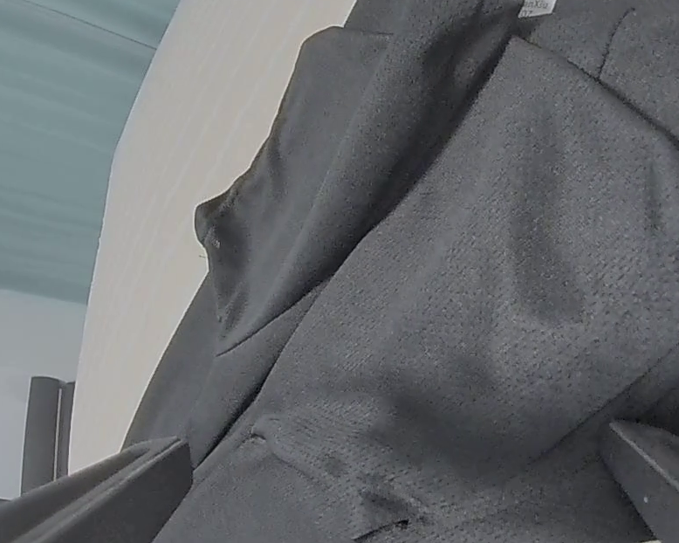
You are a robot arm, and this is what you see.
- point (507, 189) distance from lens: 10.8 cm
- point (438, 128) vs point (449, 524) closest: point (449, 524)
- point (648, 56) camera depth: 8.0 cm
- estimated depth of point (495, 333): 10.3 cm
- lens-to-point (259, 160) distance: 24.0 cm
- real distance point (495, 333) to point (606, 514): 4.7 cm
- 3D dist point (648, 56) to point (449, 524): 12.2 cm
